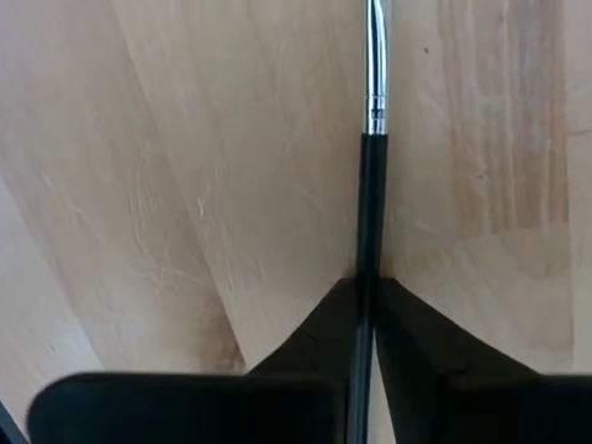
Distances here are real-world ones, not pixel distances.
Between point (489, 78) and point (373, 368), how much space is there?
0.258ft

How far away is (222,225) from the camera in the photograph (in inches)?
4.06

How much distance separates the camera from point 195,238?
0.345 feet

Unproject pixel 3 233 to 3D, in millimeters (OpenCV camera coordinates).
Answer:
(-77, 3, 110)

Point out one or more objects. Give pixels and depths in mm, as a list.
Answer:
- silver ferrule (376,105): 87 mm

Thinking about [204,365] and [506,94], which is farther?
[204,365]

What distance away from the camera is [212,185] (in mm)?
99

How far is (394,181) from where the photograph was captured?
92 mm

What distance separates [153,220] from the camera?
0.342ft

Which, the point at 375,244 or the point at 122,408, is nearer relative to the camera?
the point at 122,408

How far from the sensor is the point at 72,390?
0.117 ft

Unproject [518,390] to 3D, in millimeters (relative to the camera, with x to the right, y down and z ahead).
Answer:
(23, 17, 39)

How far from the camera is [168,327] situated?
0.117m

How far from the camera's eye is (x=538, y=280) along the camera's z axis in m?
0.097

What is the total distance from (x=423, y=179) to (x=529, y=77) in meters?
0.030

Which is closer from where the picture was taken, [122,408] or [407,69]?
[122,408]

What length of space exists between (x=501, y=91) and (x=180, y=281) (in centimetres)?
9.2

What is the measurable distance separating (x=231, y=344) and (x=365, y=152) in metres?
0.068
